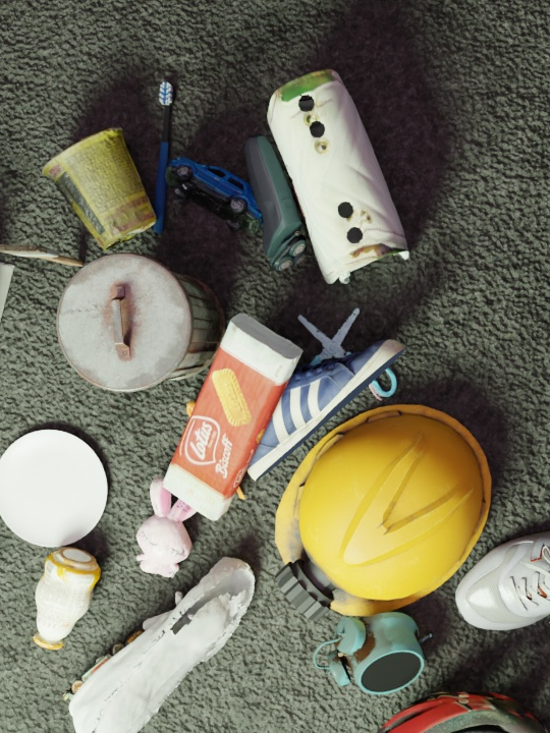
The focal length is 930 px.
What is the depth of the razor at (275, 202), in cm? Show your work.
Edges: (262, 135), (289, 268)
Physical span across the view ≈ 14.3 cm
Span in pixels = sqrt((289 - 262)^2 + (268 - 135)^2) = 136 px
Distance from the camera = focal length * physical span / span in pixels = 930 * 14.3 / 136 = 97.8 cm
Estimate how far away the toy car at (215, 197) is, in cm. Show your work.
Edges: (169, 163), (262, 218)
Physical span across the view ≈ 11.9 cm
Span in pixels = sqrt((262 - 169)^2 + (218 - 163)^2) = 108 px
Distance from the camera = focal length * physical span / span in pixels = 930 * 11.9 / 108 = 102.5 cm
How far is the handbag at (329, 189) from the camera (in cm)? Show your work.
Edges: (297, 77), (366, 265)
Physical span across the view ≈ 20.7 cm
Span in pixels = sqrt((366 - 297)^2 + (265 - 77)^2) = 200 px
Distance from the camera = focal length * physical span / span in pixels = 930 * 20.7 / 200 = 96.3 cm
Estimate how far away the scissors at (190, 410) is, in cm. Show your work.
Edges: (187, 402), (243, 501)
Physical span across the view ≈ 12.5 cm
Span in pixels = sqrt((243 - 187)^2 + (501 - 402)^2) = 114 px
Distance from the camera = focal length * physical span / span in pixels = 930 * 12.5 / 114 = 102.0 cm
